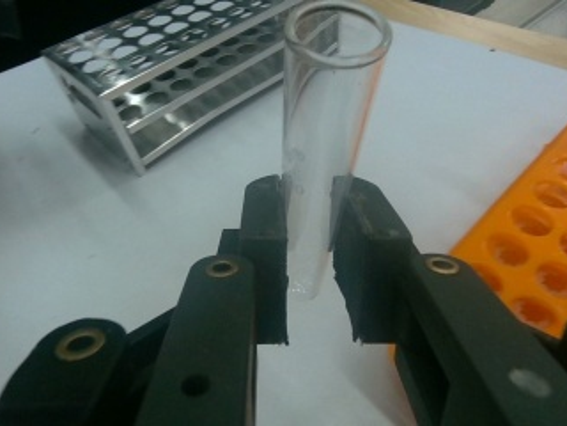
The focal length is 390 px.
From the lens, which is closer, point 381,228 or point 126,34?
point 381,228

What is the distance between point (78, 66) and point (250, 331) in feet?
0.933

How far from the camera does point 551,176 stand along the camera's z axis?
0.635 feet

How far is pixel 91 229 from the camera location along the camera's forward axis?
26.9cm

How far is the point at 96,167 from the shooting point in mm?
312

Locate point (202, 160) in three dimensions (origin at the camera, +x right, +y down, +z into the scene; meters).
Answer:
(-0.064, -0.041, 0.305)

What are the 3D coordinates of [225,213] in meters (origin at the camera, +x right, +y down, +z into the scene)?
(-0.040, 0.001, 0.266)

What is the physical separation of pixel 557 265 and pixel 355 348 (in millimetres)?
98

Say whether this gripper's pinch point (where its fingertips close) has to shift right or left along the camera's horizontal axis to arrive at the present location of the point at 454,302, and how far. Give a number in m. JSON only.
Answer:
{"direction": "right", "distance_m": 0.020}

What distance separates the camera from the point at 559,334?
14.3 centimetres

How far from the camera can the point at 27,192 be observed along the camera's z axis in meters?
0.300

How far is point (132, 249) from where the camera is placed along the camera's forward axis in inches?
9.97

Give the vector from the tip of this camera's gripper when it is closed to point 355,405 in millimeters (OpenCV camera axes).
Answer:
(25, 83, 67)

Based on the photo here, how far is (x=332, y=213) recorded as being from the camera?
3.45 inches

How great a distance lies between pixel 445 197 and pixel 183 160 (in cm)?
19.7

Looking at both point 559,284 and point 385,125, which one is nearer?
point 559,284

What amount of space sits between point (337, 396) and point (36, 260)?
21.2cm

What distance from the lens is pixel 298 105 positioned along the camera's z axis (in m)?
0.068

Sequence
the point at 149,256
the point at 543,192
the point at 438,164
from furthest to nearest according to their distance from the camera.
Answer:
the point at 438,164
the point at 149,256
the point at 543,192

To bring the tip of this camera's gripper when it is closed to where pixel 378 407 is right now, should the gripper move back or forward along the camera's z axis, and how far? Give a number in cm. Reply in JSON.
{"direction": "forward", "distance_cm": 6.5}

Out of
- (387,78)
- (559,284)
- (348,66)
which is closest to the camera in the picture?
(348,66)

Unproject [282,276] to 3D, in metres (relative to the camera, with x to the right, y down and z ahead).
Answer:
(0.000, 0.013, 0.079)

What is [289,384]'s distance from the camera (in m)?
0.188

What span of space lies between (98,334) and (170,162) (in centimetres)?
26.2

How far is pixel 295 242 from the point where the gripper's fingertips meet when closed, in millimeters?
19

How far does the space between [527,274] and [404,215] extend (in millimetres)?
95

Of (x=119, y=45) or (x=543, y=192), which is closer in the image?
(x=543, y=192)
